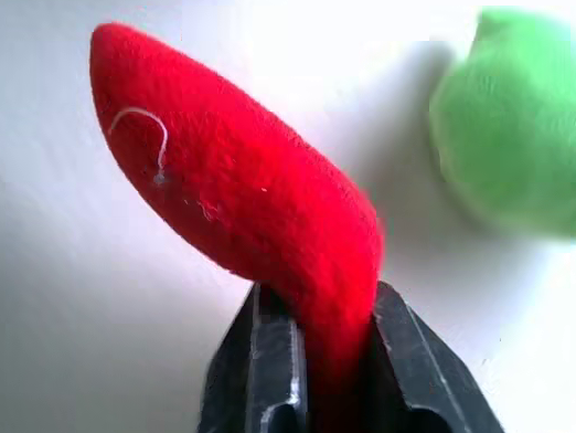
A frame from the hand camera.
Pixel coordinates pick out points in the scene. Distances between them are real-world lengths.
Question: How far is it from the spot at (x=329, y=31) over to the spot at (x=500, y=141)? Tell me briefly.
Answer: Roughly 7.0 centimetres in a straight line.

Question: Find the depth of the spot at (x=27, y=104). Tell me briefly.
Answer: Estimated at 12.5 centimetres.

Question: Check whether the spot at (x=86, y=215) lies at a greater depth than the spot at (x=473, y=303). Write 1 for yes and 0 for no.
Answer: 0

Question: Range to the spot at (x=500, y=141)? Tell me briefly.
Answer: It's roughly 13.1 centimetres from the lens.

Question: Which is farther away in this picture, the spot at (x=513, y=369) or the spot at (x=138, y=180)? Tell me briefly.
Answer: The spot at (x=513, y=369) is deeper.

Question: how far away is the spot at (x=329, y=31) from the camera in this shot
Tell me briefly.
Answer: The camera is 15.6 centimetres from the spot at (x=329, y=31).

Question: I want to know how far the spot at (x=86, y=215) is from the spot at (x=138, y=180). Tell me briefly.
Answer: Looks like 6.0 centimetres.

